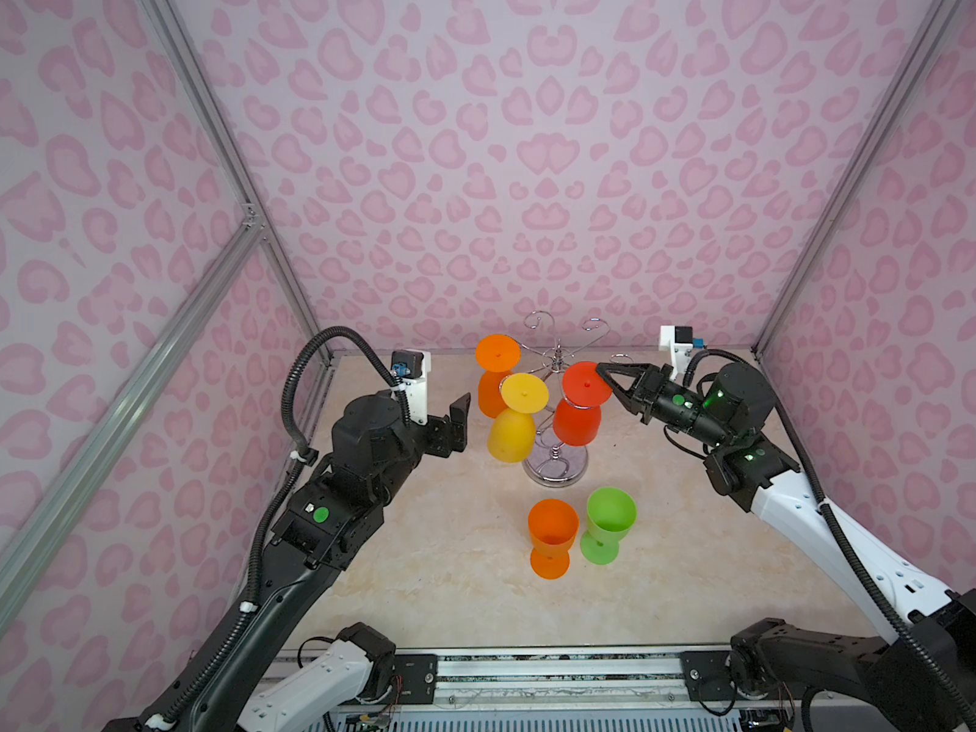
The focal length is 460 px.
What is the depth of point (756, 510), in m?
0.55
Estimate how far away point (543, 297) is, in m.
1.14
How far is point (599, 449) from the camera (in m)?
1.03
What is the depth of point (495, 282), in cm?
110.3
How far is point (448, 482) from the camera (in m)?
0.99
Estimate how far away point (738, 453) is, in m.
0.57
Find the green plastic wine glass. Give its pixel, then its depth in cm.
(611, 511), 82.4 cm
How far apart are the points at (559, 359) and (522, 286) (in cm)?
40.5
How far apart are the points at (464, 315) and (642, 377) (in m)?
0.64
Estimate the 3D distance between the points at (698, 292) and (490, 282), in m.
0.51
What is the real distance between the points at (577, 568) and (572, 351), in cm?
41.4
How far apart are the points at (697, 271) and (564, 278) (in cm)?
31.5
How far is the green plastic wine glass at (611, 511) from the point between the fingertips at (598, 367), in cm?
29.1
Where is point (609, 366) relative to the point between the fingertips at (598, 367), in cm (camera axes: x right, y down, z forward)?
1.5, -0.1, -0.9
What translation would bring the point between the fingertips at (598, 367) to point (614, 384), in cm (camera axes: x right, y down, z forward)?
1.9, 2.5, -2.4
